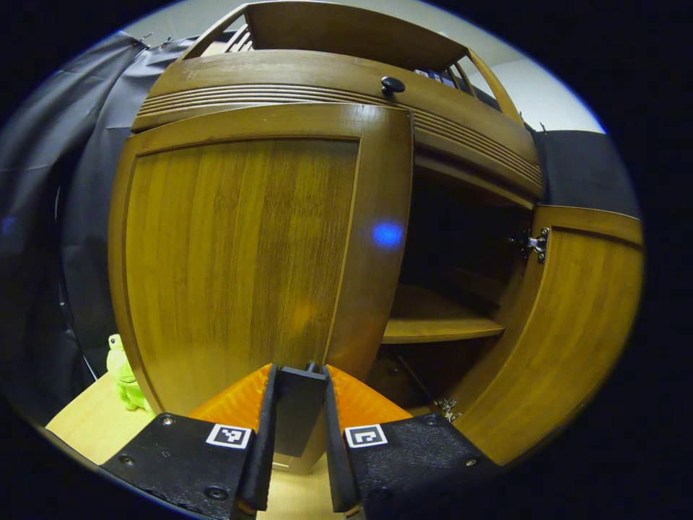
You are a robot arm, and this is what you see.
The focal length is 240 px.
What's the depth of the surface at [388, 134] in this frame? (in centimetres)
Estimated at 12 centimetres.
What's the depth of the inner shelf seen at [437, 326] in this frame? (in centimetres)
Estimated at 27 centimetres.
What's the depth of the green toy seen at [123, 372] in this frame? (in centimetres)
Estimated at 22 centimetres.
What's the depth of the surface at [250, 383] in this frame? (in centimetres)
Estimated at 10 centimetres.
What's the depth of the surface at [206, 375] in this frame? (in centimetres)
Estimated at 16 centimetres.
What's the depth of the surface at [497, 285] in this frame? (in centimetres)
Estimated at 32 centimetres.
